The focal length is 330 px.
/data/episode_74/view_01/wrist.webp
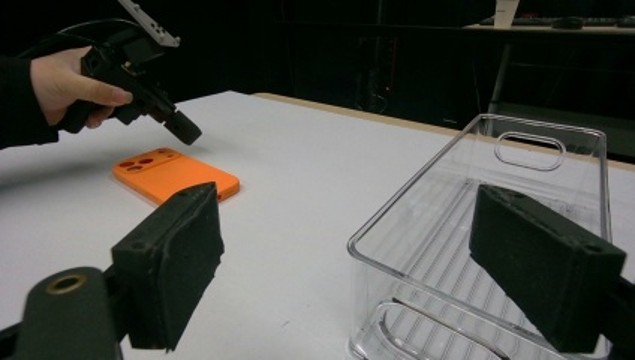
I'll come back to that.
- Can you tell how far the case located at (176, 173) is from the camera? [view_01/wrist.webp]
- About 35.7 cm
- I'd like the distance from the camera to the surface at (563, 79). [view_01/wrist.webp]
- About 150.2 cm
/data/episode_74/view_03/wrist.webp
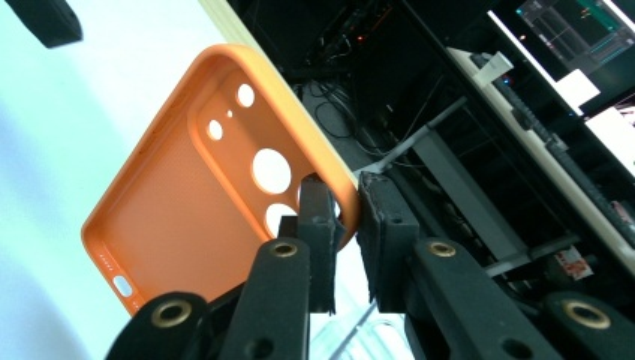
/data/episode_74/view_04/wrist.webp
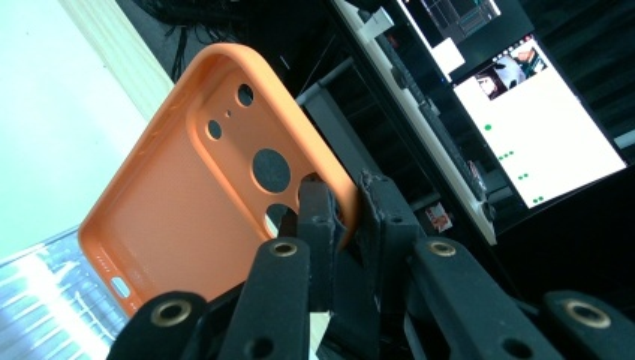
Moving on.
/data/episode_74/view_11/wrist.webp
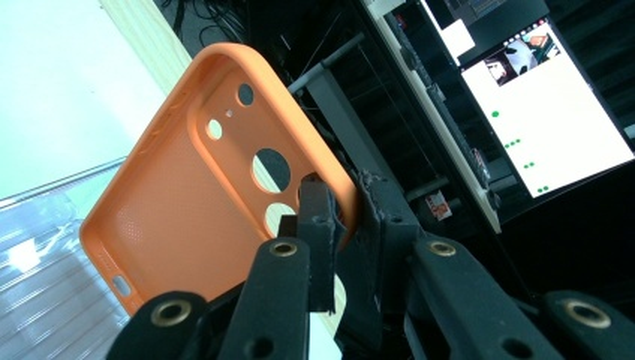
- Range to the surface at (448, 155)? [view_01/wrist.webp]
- About 25.7 cm
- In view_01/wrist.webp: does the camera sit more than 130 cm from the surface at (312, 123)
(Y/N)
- N
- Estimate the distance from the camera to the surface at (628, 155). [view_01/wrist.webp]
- About 134.9 cm
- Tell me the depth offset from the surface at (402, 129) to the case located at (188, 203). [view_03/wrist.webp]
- About -180.1 cm
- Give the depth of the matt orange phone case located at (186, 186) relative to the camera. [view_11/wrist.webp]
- About 12.8 cm
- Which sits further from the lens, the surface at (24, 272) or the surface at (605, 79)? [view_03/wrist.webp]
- The surface at (605, 79)
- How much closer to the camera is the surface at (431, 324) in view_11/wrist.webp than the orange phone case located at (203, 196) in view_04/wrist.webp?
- 6.2 cm
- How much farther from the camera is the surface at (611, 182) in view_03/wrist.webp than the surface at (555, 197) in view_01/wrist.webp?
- 102.4 cm
